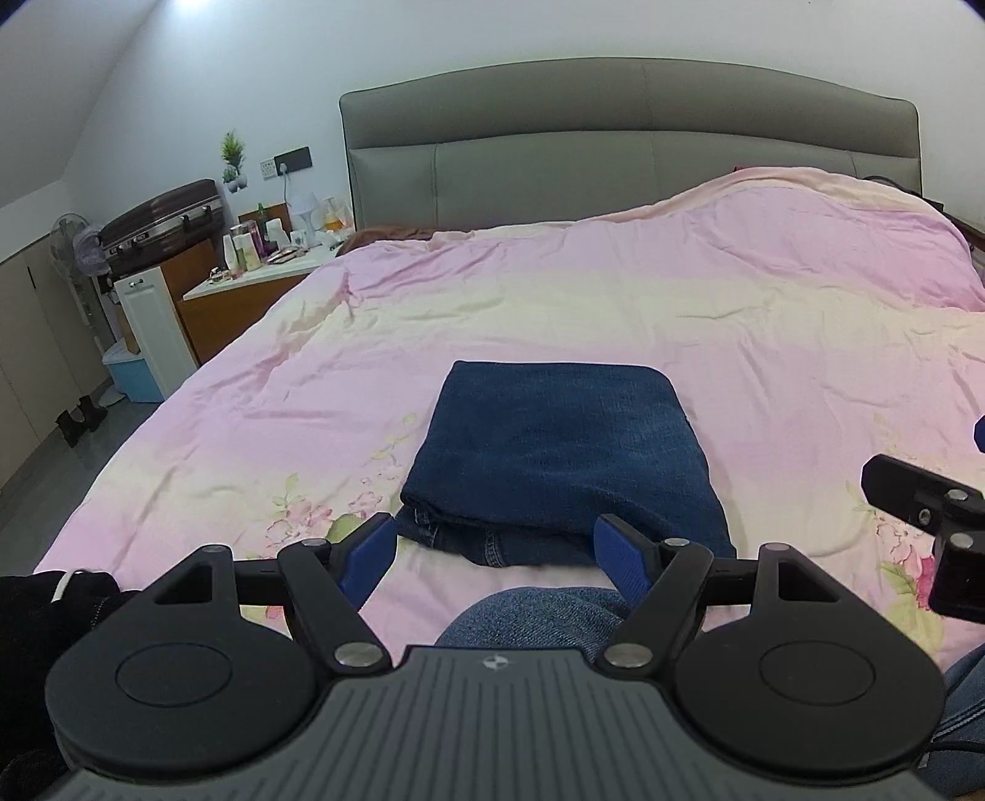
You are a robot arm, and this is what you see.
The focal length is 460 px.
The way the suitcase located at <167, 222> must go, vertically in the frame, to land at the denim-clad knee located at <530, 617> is down.
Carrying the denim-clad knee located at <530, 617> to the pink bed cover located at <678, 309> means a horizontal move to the right in the frame.
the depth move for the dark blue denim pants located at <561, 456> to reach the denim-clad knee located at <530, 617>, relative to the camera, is closer
